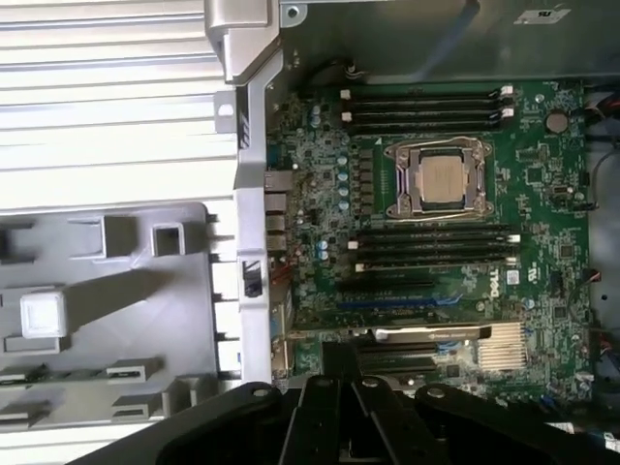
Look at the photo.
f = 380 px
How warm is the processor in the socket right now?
The photo can't show the processor's temperature, so I can't tell.
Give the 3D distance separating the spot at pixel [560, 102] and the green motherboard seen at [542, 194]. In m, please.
0.089
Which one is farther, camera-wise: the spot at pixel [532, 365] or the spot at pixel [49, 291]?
spot at pixel [532, 365]
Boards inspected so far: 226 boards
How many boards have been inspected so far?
226 boards
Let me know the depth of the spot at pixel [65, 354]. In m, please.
0.371
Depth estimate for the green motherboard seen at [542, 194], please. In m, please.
0.359
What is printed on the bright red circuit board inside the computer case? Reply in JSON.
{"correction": "The circuit board is green, not red", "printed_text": "DELL"}
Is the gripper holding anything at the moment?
No object can be seen held in the black gripper at the bottom of the view.
